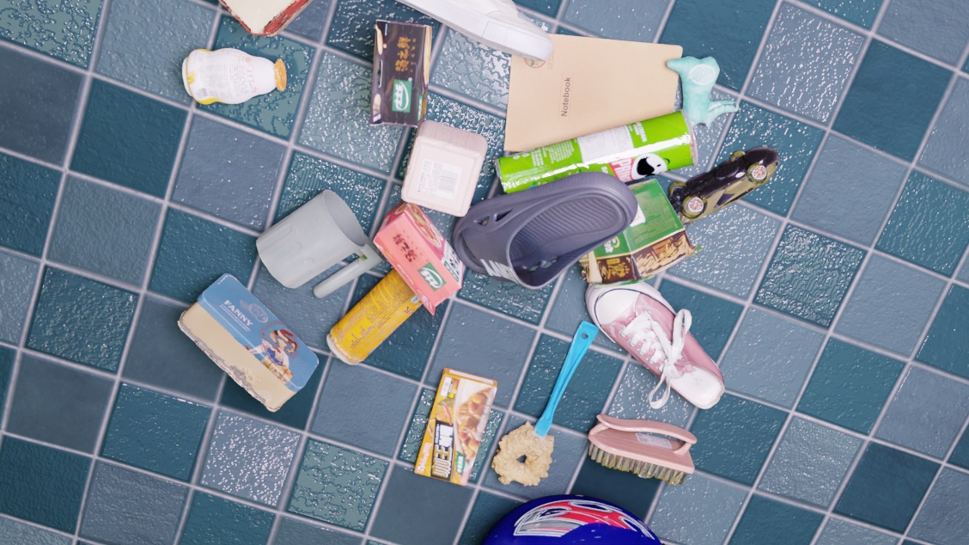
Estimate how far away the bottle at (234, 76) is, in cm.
91.5
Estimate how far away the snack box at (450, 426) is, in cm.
106.7
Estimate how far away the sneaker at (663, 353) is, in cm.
102.0
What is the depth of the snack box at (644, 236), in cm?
95.4
